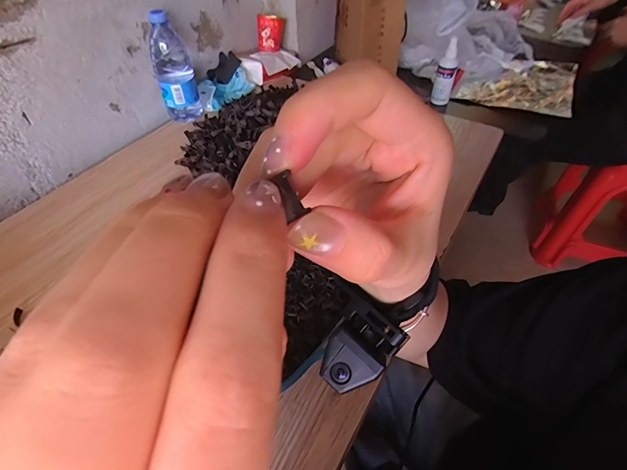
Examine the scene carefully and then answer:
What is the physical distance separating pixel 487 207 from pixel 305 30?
1.073 meters

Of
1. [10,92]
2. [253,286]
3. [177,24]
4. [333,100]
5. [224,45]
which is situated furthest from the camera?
[224,45]

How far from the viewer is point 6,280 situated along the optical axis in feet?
1.586

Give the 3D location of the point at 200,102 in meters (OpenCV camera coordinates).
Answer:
(-0.241, -0.283, 0.768)

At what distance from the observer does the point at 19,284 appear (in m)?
0.473

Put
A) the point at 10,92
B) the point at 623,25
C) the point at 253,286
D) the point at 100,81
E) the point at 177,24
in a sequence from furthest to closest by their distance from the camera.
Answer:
the point at 623,25 > the point at 177,24 > the point at 100,81 > the point at 10,92 > the point at 253,286

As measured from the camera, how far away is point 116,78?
2.132 ft

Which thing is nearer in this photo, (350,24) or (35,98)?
(35,98)

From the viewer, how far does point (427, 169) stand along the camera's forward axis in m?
0.123

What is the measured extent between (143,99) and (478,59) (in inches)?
30.53

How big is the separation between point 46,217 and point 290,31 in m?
0.691

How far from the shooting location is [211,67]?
82.3 centimetres

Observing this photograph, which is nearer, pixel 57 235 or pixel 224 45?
pixel 57 235

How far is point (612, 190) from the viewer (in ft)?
3.854

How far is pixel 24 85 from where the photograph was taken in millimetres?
537

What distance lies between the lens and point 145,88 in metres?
0.701

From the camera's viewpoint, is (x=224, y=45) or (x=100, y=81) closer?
(x=100, y=81)

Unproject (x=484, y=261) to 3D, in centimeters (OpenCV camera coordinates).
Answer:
(65.5, 10.3, 138.4)

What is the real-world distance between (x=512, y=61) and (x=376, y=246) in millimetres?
1053

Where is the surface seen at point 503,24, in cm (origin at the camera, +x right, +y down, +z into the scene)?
(52.4, -58.3, 99.7)

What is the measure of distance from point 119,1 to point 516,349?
2.499 ft

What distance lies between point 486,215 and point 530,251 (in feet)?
0.731

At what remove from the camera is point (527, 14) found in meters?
1.142
